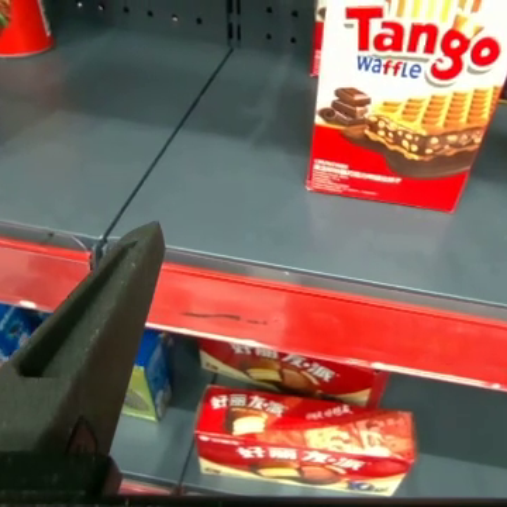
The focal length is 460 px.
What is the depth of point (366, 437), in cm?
51.1
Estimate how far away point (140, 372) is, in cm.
53.1
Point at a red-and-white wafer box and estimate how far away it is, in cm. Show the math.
Location: (404, 97)
Edges: (318, 86), (494, 106)
Size in the image = sqrt((494 - 318)^2 + (106 - 86)^2) = 177 px
Real size ≈ 10.0 cm
Depth = focal length * real size / size in the image = 460 * 10.0 / 177 = 26.0 cm
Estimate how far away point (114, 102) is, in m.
0.365
